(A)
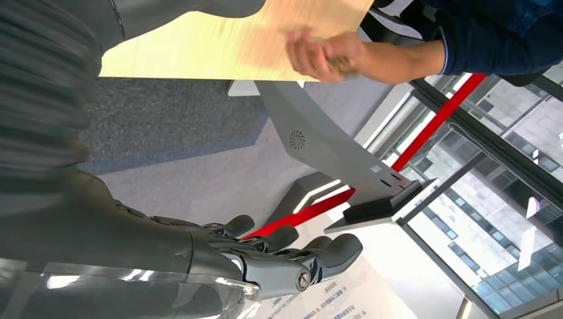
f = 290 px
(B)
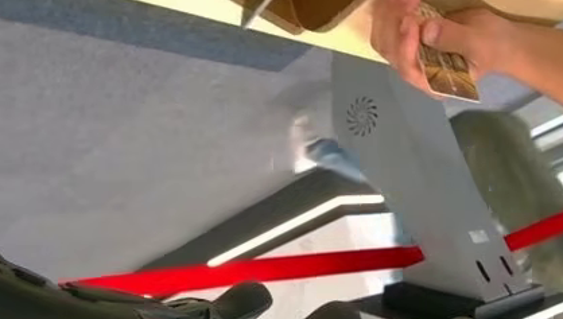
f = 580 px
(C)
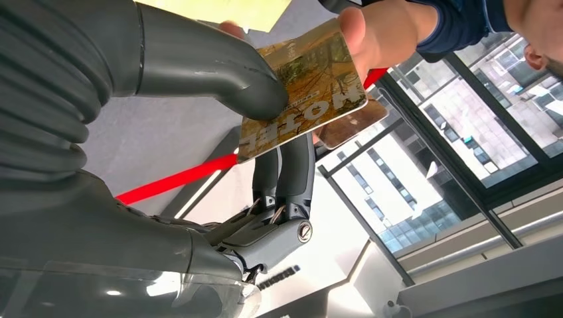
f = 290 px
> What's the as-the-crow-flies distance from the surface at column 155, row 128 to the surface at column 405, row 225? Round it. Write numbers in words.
Three hundred forty-one centimetres
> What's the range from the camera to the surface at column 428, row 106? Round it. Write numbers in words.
Three hundred forty-eight centimetres
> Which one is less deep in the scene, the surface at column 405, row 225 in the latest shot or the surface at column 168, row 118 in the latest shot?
The surface at column 168, row 118 in the latest shot
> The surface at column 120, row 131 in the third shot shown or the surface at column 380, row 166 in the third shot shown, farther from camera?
The surface at column 380, row 166 in the third shot shown
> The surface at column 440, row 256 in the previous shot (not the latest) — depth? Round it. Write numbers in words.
One hundred nineteen centimetres
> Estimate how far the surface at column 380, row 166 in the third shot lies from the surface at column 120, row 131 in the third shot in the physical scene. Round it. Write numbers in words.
Three hundred twenty centimetres
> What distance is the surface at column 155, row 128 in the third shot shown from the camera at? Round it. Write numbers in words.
Two hundred thirty-three centimetres
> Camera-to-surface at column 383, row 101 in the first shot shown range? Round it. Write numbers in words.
Three hundred forty-nine centimetres
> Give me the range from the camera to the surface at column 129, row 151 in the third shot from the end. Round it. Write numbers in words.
One hundred forty-seven centimetres
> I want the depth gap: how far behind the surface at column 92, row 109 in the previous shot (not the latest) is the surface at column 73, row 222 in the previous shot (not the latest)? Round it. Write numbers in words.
One hundred twenty-three centimetres
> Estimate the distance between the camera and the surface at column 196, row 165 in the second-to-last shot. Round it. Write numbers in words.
Two hundred ninety-seven centimetres
